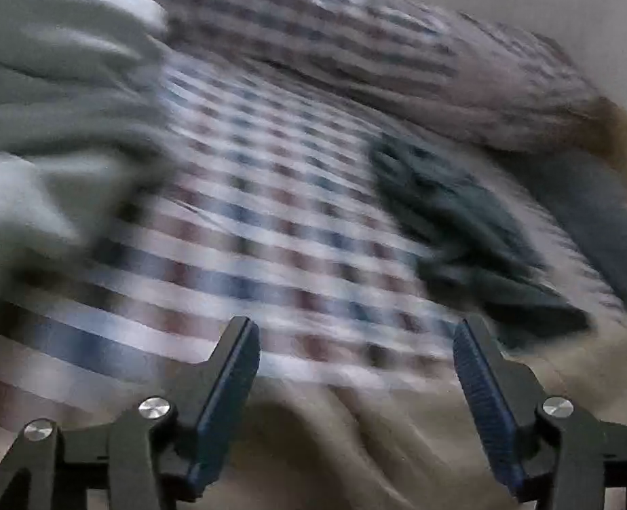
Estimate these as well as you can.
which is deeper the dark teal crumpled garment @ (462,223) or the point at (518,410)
The dark teal crumpled garment @ (462,223).

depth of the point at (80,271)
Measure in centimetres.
Around 24.7 cm.

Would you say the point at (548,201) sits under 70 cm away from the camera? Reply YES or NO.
NO.

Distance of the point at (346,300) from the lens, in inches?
Around 13.8 in.

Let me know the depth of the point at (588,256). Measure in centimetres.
Around 81.2 cm.

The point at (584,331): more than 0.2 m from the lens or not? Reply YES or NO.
YES.

